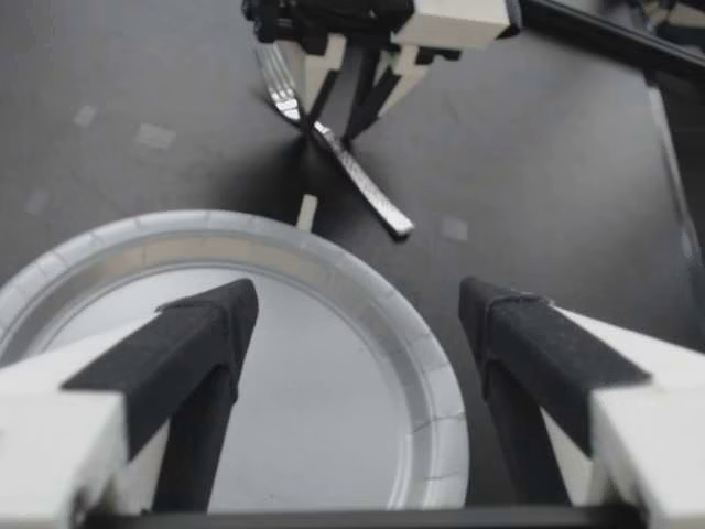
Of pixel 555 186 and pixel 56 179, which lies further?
pixel 555 186

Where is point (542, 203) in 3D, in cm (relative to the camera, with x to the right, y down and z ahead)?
(12.6, -4.3, 52.7)

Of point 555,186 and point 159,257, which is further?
point 555,186

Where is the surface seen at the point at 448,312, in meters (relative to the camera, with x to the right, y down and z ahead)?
(0.046, 0.032, 0.432)

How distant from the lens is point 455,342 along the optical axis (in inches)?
16.53

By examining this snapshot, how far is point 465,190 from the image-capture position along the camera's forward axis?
506 millimetres

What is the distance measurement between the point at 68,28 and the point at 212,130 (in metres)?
0.12

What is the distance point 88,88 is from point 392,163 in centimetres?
20.5

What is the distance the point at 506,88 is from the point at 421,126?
0.372 feet

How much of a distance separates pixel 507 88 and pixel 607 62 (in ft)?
0.49

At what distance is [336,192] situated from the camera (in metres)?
0.46

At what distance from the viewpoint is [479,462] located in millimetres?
383

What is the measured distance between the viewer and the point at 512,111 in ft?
1.92

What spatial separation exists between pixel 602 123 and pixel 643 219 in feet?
0.36

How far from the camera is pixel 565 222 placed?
523mm

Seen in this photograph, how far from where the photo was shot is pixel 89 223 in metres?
0.39

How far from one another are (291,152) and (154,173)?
0.09 metres

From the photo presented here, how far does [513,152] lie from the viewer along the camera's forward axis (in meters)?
0.55

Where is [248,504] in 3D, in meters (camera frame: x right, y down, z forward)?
(-0.058, 0.113, 0.324)

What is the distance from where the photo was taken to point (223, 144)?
452mm
